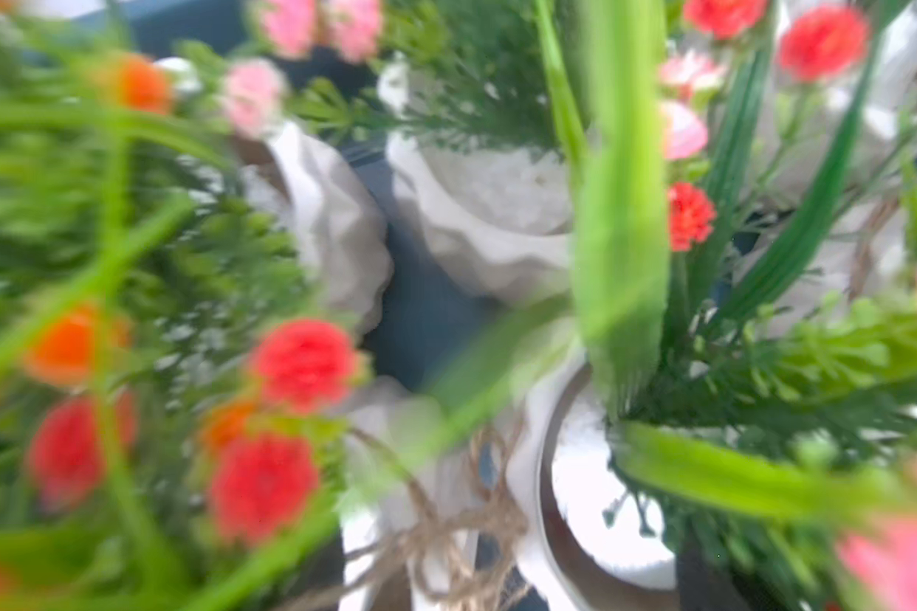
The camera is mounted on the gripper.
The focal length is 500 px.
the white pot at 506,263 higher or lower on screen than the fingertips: higher
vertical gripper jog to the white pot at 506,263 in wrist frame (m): 0.026 up
